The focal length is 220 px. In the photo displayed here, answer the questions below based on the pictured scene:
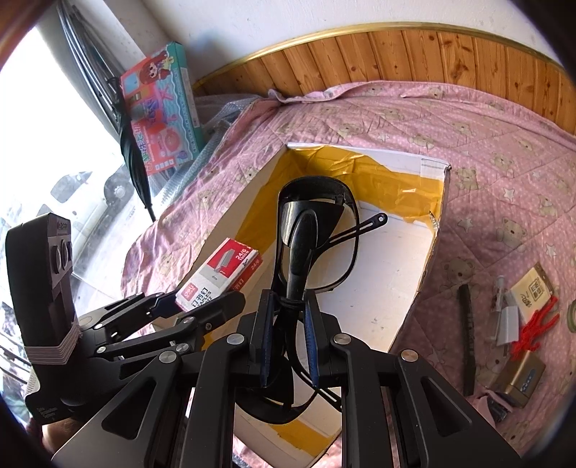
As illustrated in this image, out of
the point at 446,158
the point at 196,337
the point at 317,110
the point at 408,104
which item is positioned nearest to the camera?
the point at 196,337

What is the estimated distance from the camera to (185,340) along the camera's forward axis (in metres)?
0.106

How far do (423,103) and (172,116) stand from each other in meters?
0.792

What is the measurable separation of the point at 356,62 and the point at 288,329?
658 millimetres

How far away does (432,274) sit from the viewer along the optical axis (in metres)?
0.234

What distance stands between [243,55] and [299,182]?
0.762m

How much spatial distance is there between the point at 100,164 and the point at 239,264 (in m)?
4.425

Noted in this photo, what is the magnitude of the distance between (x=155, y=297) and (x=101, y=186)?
4.454 metres

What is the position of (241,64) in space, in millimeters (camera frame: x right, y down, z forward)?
(-158, -629, 609)

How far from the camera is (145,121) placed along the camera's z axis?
2.089 ft

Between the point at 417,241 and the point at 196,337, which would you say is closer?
the point at 196,337

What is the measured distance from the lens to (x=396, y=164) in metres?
0.216

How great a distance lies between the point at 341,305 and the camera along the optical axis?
26.5cm

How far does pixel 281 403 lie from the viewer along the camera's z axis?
3.78 inches

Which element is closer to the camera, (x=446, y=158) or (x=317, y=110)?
(x=446, y=158)

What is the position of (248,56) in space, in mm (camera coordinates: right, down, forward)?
(-126, -627, 565)

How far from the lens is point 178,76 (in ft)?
1.800

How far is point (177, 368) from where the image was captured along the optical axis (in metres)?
0.060

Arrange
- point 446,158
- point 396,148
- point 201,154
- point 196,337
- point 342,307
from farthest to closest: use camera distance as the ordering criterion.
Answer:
point 201,154 → point 396,148 → point 446,158 → point 342,307 → point 196,337

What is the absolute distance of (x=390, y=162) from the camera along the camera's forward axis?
22.1cm

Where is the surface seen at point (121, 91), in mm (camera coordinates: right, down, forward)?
(-670, -603, 563)

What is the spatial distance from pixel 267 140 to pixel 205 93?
574 millimetres

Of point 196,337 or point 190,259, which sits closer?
point 196,337
